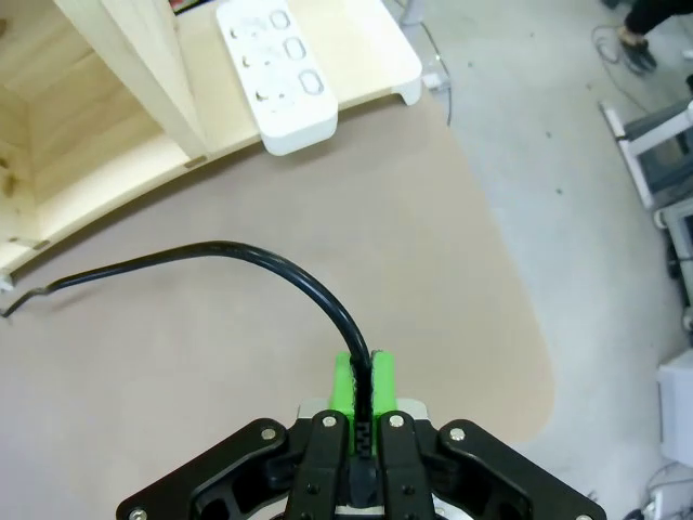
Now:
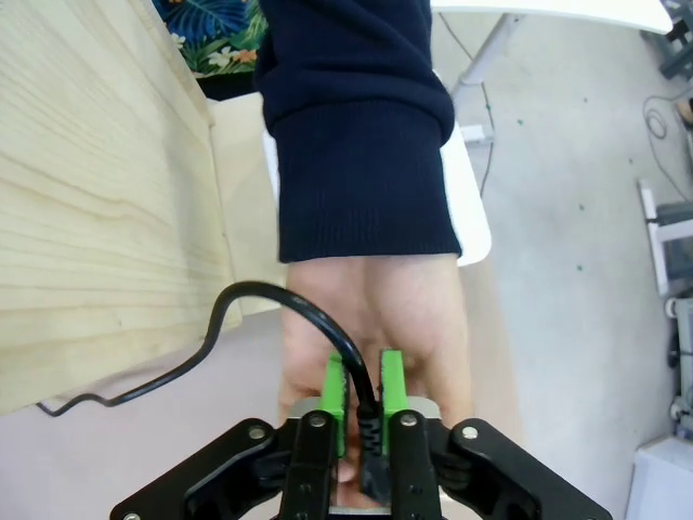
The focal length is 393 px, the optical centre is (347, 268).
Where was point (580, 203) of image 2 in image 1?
[547, 131]
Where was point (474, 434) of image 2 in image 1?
on the gripper
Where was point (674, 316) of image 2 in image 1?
[664, 227]
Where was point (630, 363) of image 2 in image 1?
[631, 278]
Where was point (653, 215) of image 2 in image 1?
[621, 132]
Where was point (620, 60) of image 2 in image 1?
out of view
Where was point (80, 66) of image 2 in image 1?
out of view
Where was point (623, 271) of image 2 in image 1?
[603, 189]
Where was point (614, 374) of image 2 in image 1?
[617, 290]
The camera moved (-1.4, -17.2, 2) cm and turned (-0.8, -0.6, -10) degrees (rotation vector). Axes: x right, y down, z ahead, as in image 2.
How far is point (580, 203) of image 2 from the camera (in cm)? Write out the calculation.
Match in image 1: (547, 131)
Lens distortion: too large to triangulate
Depth ~ 137.2 cm
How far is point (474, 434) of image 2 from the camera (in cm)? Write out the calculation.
Match in image 1: it moves with the camera, so can't triangulate
Depth ~ 9.6 cm
